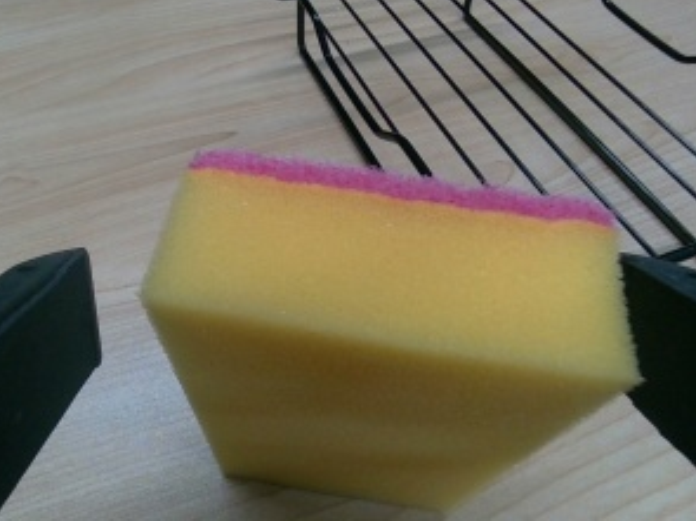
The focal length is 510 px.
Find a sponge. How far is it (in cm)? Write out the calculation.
Location: (388, 310)
Edge pixels: (143, 301), (638, 373)
Apparent size = sqrt((638 - 143)^2 + (373 - 301)^2) = 500 px
Real size ≈ 6.9 cm
Distance = focal length * real size / apparent size = 510 * 6.9 / 500 = 7.0 cm
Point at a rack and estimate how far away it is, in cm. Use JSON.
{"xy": [432, 45], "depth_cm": 29.0}
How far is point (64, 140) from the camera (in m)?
0.242
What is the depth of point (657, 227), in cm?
21.7
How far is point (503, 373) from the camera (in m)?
0.071
